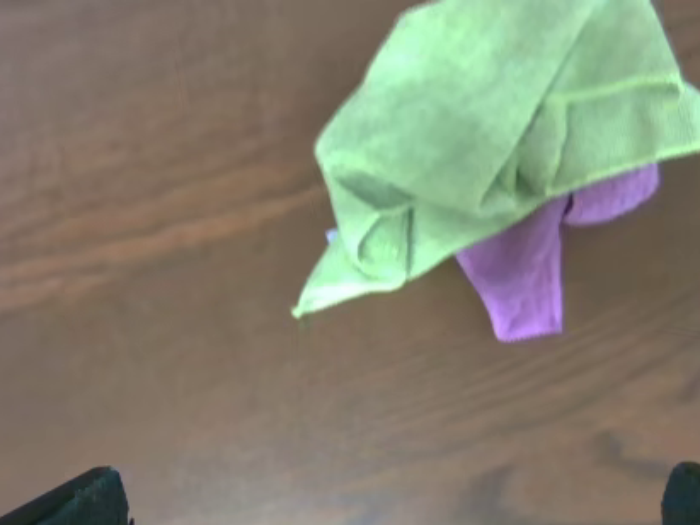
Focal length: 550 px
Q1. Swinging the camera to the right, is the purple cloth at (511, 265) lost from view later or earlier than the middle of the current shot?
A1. later

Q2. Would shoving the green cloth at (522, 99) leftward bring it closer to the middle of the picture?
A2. yes

